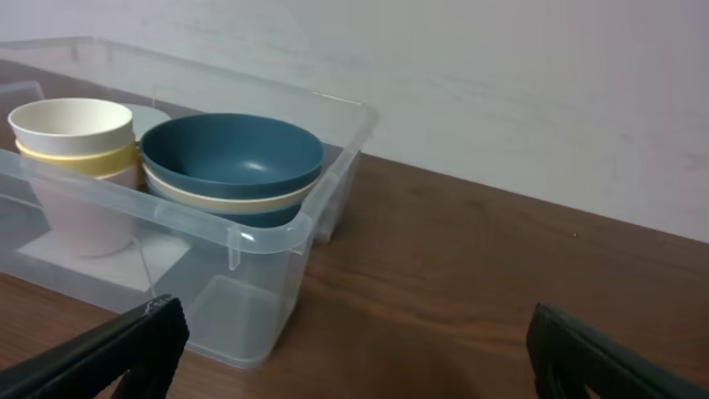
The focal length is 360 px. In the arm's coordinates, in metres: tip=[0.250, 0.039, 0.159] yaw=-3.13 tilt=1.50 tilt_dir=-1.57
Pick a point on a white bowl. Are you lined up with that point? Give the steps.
White bowl: pixel (90, 136)
Spot straight below the gripper: below the image
Gap right in the image: about -0.181 m
Gap up in the image: about 0.171 m
Image right, in the arm's axes = (cos(yaw), sin(yaw)) = (cos(-3.13), sin(-3.13)) = (-1.000, -0.012)
Image up, in the arm's axes = (-sin(yaw), cos(yaw)) = (0.012, -1.000)
Move = gap right * image right + gap up * image up = -0.181 * (-1.000, -0.012) + 0.171 * (0.012, -1.000) = (0.183, -0.169) m
New position = tip + move = (0.250, 0.039) + (0.183, -0.169) = (0.433, -0.130) m
Distance to move = sqrt(0.183^2 + (-0.169)^2) = 0.249 m
Lined up (within 0.02 m)? 0.249 >= 0.02, so no
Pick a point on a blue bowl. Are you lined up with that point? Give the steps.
Blue bowl: pixel (225, 155)
Spot straight below the gripper: below the image
Gap right in the image: about -0.133 m
Gap up in the image: about 0.316 m
Image right, in the arm's axes = (cos(yaw), sin(yaw)) = (cos(-3.13), sin(-3.13)) = (-1.000, -0.012)
Image up, in the arm's axes = (-sin(yaw), cos(yaw)) = (0.012, -1.000)
Move = gap right * image right + gap up * image up = -0.133 * (-1.000, -0.012) + 0.316 * (0.012, -1.000) = (0.137, -0.314) m
New position = tip + move = (0.250, 0.039) + (0.137, -0.314) = (0.387, -0.275) m
Distance to move = sqrt(0.137^2 + (-0.314)^2) = 0.343 m
Lined up (within 0.02 m)? 0.343 >= 0.02, so no
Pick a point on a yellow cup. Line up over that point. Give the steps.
Yellow cup: pixel (102, 164)
Spot straight below the gripper: below the image
Gap right in the image: about -0.179 m
Gap up in the image: about 0.175 m
Image right, in the arm's axes = (cos(yaw), sin(yaw)) = (cos(-3.13), sin(-3.13)) = (-1.000, -0.012)
Image up, in the arm's axes = (-sin(yaw), cos(yaw)) = (0.012, -1.000)
Move = gap right * image right + gap up * image up = -0.179 * (-1.000, -0.012) + 0.175 * (0.012, -1.000) = (0.181, -0.173) m
New position = tip + move = (0.250, 0.039) + (0.181, -0.173) = (0.431, -0.134) m
Distance to move = sqrt(0.181^2 + (-0.173)^2) = 0.250 m
Lined up already (within 0.02 m)? 0.250 >= 0.02, so no
